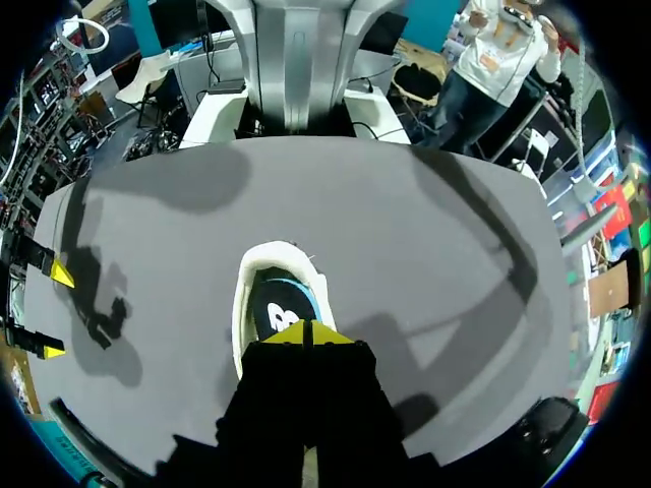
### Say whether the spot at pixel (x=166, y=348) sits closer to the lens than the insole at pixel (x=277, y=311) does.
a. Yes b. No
b.

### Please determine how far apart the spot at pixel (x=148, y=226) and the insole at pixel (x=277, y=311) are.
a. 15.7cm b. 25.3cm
b.

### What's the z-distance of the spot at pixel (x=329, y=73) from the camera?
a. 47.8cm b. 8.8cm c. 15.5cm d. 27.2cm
a.

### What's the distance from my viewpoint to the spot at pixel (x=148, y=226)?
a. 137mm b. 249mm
b.

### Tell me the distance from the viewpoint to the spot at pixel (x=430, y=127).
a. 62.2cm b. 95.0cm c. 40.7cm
b.

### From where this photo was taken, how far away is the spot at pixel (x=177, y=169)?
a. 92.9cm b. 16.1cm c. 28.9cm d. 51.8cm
c.

